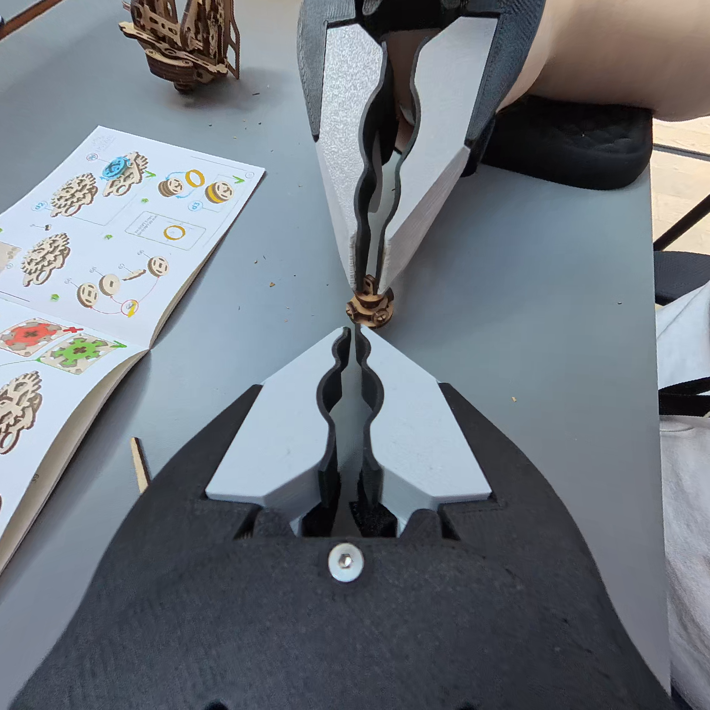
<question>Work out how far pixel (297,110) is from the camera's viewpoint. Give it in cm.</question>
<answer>About 25.1cm.</answer>
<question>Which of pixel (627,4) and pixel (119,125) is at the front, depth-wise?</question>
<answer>Pixel (627,4).</answer>
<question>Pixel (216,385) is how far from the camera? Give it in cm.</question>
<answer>About 16.0cm.</answer>
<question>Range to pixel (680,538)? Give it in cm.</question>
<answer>About 17.1cm.</answer>
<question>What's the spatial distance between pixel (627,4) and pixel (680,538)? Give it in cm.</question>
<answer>About 31.6cm.</answer>
